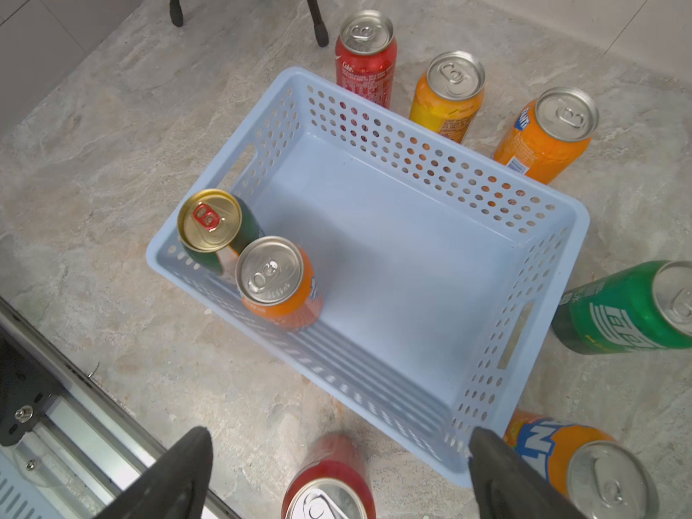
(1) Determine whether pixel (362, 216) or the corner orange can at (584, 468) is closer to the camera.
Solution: the corner orange can at (584, 468)
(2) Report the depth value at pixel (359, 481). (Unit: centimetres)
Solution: 19.6 centimetres
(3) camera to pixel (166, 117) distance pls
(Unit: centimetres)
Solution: 43.4 centimetres
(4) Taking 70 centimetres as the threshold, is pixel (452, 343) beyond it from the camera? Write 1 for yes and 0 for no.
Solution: 0
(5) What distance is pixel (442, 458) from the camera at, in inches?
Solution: 9.1 inches
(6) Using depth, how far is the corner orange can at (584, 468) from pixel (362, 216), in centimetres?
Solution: 28.6 centimetres
